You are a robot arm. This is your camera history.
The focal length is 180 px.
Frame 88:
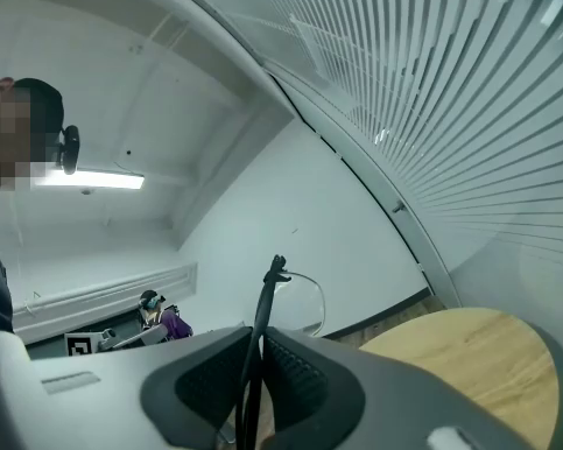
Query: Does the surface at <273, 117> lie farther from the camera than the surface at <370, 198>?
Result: yep
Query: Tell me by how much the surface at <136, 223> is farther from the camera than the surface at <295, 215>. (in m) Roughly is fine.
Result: ~0.7 metres
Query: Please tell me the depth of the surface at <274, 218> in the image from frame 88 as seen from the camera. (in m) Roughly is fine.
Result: ~2.2 metres
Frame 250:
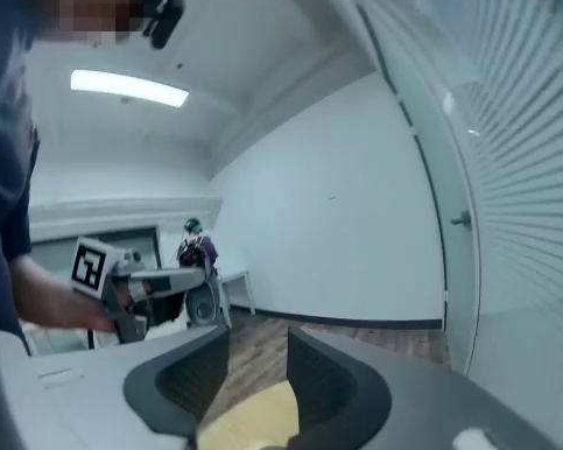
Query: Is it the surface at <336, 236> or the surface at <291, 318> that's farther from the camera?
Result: the surface at <291, 318>
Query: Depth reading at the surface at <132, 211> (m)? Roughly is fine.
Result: ~2.1 metres
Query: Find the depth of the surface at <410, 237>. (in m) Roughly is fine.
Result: ~1.4 metres
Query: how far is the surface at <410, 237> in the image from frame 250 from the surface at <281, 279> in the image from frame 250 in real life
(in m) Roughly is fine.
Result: ~1.6 metres
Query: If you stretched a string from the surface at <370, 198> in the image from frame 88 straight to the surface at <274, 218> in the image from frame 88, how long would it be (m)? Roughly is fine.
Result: ~1.1 metres
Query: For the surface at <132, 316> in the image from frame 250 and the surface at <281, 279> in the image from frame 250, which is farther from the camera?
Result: the surface at <281, 279> in the image from frame 250
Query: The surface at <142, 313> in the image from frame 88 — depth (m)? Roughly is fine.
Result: ~2.2 metres
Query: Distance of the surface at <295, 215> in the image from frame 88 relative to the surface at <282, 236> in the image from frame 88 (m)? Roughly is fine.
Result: ~0.3 metres
